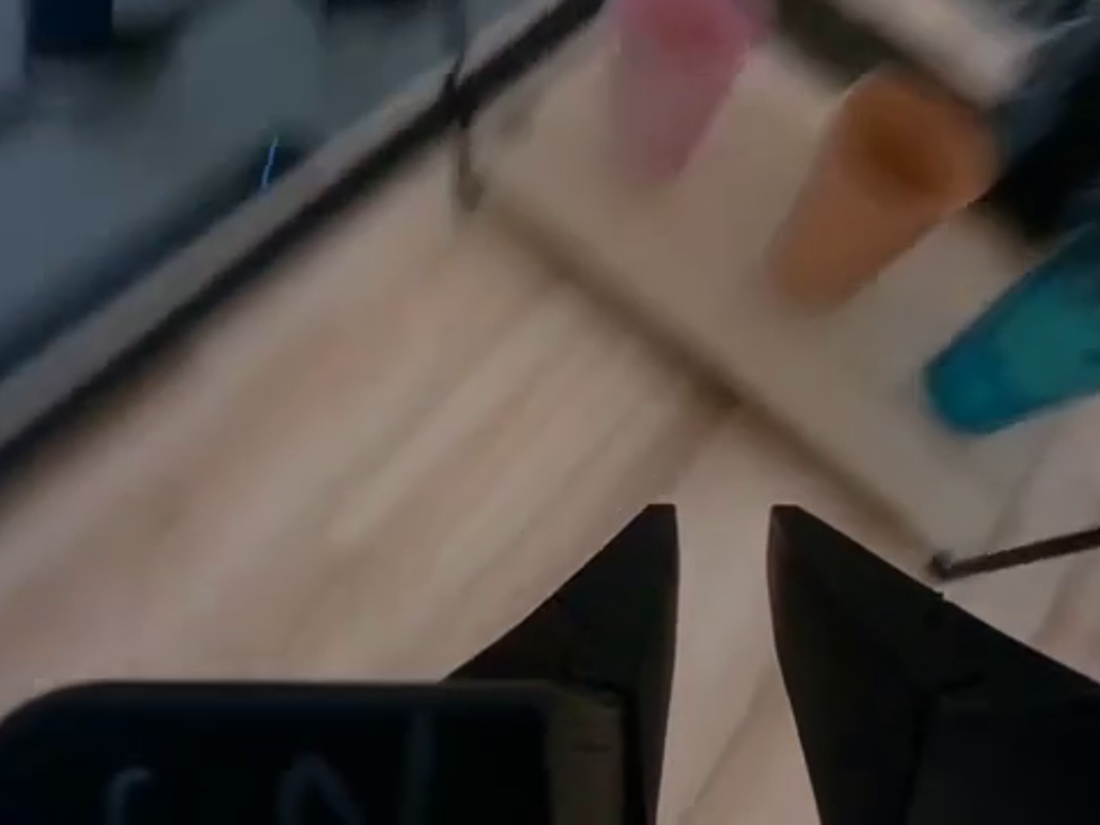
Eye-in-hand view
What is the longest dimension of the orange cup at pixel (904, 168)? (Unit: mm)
around 135mm
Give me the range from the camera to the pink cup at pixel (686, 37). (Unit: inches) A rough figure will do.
About 16in from the camera.
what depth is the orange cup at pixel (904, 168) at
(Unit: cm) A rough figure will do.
40cm from the camera.
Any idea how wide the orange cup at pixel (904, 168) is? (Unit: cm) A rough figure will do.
My estimate is 7cm.
